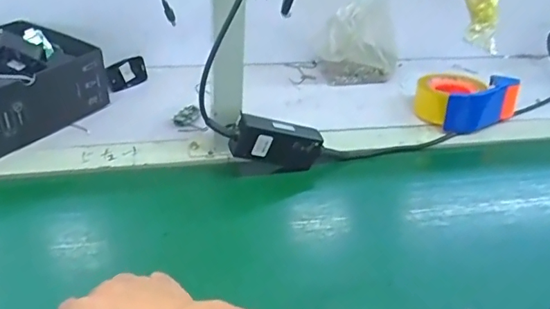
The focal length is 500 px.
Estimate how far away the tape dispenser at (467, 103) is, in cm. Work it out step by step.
Opposite edges: (413, 102), (516, 105)
Actual size ≈ 16.1 cm
Apparent size = √((516 − 413)² + (105 − 102)²) = 103 px
Depth = focal length × actual size / apparent size = 500 × 16.1 / 103 = 78.2 cm
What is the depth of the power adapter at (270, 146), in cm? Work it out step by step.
Opposite edges: (230, 138), (318, 157)
Actual size ≈ 11.4 cm
Apparent size = √((318 − 230)² + (157 − 138)²) = 90 px
Depth = focal length × actual size / apparent size = 500 × 11.4 / 90 = 63.3 cm
